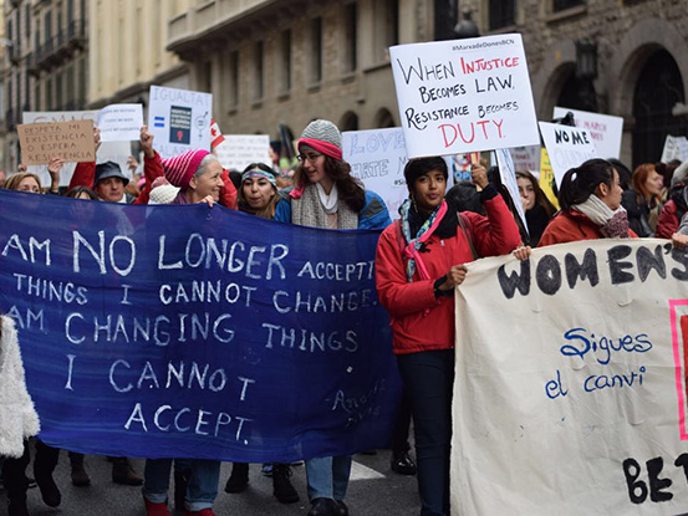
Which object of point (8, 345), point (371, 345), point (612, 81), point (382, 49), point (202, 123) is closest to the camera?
point (8, 345)

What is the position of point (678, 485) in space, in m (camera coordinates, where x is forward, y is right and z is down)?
(5.19, 1.48, 1.01)

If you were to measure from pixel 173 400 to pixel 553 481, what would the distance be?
1.82m

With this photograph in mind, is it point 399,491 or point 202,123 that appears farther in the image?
point 202,123

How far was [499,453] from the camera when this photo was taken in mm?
5105

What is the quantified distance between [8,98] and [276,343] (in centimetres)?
7656

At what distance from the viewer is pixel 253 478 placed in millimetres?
7211

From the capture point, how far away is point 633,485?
5159 mm

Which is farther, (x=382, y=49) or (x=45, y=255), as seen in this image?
(x=382, y=49)

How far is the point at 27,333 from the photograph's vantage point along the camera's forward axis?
5448 millimetres

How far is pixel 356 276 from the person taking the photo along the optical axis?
19.9 ft

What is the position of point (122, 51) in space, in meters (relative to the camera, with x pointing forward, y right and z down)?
(48.35, -9.12, -8.51)

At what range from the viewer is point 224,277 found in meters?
5.72

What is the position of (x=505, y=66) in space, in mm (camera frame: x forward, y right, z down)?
(5526, 763, -904)

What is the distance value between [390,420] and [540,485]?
123cm

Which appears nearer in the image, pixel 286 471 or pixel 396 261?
pixel 396 261

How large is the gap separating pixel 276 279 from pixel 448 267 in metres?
1.01

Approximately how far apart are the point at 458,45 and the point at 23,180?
3432 mm

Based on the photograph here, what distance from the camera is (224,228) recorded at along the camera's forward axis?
572 cm

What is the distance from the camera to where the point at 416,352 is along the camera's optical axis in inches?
204

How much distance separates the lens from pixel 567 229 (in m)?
5.42

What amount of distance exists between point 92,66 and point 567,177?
162ft

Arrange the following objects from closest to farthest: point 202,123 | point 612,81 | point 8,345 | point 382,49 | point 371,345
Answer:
1. point 8,345
2. point 371,345
3. point 202,123
4. point 612,81
5. point 382,49
